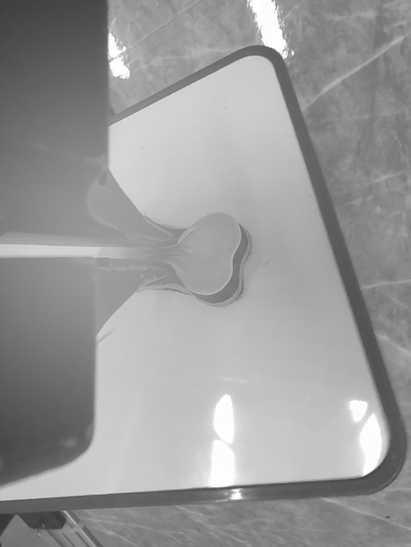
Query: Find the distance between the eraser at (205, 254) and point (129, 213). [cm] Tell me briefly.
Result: approx 4.5 centimeters
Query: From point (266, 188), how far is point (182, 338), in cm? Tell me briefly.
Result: It comes to 7.9 centimeters.
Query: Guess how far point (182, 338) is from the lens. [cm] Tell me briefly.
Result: That's 15.5 centimeters.
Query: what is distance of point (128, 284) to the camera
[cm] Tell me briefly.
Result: I'd say 9.5 centimeters.
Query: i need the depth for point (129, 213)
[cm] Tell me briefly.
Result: It's roughly 9.4 centimeters from the lens.
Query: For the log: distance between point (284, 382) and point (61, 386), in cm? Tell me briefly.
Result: Estimated: 11.5 centimeters.
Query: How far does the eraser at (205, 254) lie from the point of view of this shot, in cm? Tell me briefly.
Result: 13.2 centimeters, roughly.
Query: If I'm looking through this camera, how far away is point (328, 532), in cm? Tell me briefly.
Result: 36.7 centimeters, roughly.
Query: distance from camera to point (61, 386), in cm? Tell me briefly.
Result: Somewhere near 3.0 centimeters.
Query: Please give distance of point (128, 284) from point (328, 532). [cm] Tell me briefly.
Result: Around 42.6 centimeters, point to point.
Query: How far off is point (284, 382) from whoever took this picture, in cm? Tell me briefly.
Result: 13.1 centimeters.
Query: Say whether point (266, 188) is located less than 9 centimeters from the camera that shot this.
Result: No
